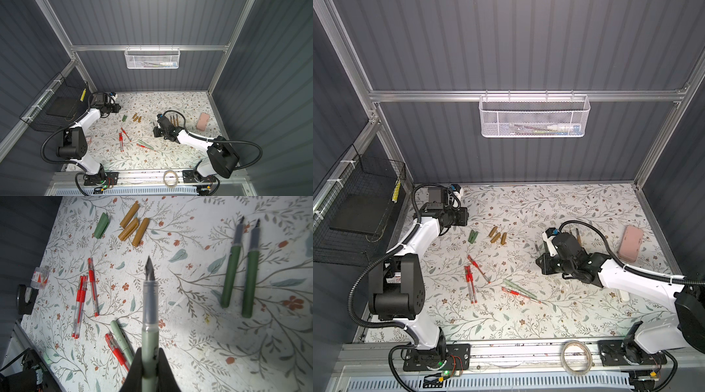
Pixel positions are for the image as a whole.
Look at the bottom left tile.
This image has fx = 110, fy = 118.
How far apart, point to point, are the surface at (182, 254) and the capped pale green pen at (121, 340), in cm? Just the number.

18.4

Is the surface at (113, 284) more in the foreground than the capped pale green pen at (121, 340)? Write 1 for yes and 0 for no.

0

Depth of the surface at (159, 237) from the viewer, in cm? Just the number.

21.9

